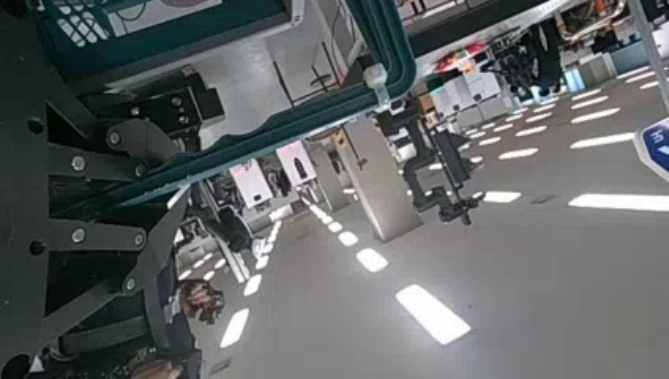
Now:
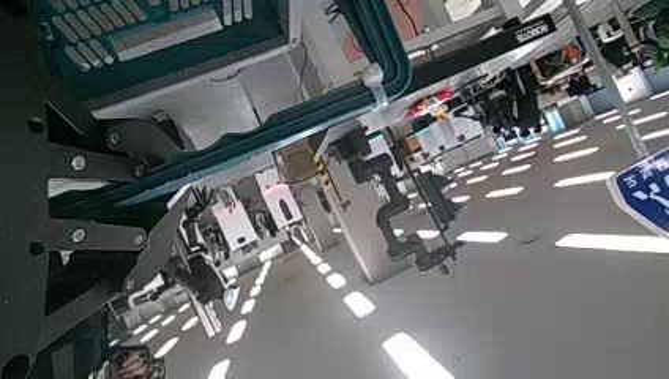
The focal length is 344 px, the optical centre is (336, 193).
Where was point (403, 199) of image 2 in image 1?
[429, 153]
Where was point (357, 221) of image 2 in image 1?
[372, 180]
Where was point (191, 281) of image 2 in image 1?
[222, 231]
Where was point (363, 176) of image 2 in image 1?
[392, 129]
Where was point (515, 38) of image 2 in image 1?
out of view
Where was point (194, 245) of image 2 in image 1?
[220, 199]
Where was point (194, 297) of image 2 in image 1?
[225, 245]
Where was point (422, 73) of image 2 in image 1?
[456, 24]
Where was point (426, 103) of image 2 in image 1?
[457, 56]
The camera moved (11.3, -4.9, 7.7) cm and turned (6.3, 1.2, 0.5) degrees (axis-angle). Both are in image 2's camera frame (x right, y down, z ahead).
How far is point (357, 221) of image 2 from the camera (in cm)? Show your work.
In image 1: (372, 180)
Lens distortion: small
Corrected for the turn = (372, 180) rotated by (-6.3, -1.2, -0.5) degrees = (365, 218)
Shift in x = 365 − 357 = 8 px, too small to triangulate
Estimated depth ≈ 538.6 cm
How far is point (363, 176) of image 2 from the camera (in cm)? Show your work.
In image 1: (392, 129)
Lens distortion: small
Corrected for the turn = (392, 129) rotated by (-6.3, -1.2, -0.5) degrees = (383, 167)
Shift in x = 383 − 363 = 20 px
Pixels from centre = 383 − 336 = 47 px
Depth = (focal length × move right − pixels from centre × move ahead) / shift = (344 × 11.3 − 47 × 7.7) / 20 = (3887.2 − 361.9) / 20 = 3525.3 / 20 = 176.3 cm
